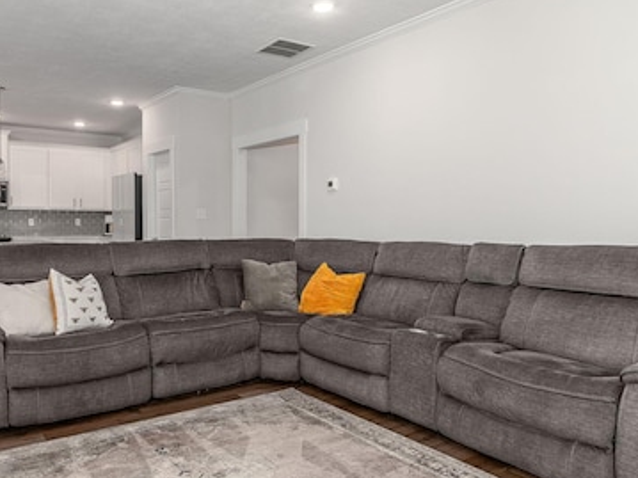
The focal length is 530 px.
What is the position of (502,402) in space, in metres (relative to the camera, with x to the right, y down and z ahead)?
(0.81, 0.74, 2.52)

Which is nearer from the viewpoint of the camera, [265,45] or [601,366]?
[601,366]

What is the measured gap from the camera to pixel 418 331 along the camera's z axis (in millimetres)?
3101

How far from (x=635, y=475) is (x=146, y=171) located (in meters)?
6.03

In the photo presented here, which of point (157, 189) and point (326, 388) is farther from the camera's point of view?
point (157, 189)

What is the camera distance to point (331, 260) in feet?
14.2

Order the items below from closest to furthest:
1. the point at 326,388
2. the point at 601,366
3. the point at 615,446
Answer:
the point at 615,446 < the point at 601,366 < the point at 326,388

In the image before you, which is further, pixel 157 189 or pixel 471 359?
pixel 157 189

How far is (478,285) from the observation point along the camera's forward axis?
3.45 metres

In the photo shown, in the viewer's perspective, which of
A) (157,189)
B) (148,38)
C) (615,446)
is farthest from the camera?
(157,189)

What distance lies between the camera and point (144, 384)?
3.15 metres

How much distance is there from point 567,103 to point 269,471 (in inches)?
109

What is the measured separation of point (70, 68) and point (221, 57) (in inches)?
61.5

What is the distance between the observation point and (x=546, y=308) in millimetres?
3006

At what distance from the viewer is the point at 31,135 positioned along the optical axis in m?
8.32

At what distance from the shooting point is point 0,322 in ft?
9.77

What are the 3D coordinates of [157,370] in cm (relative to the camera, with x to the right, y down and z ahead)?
(-102, 83, 322)

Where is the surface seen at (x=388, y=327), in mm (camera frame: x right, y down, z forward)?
(412, 553, 3365)

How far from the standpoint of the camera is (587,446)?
2.29 m

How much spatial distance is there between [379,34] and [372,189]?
130 centimetres

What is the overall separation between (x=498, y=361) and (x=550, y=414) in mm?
332

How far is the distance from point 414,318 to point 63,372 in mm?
2227

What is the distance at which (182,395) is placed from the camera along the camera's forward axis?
11.1ft
